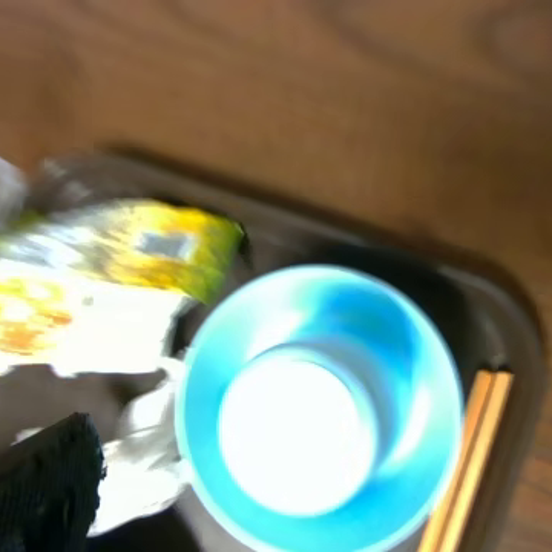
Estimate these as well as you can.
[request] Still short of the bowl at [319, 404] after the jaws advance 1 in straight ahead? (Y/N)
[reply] Y
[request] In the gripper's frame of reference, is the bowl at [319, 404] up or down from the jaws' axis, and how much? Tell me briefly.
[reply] Go 1.4 in down.
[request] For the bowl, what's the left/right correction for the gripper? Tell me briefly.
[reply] Estimate: 0.2 in left.
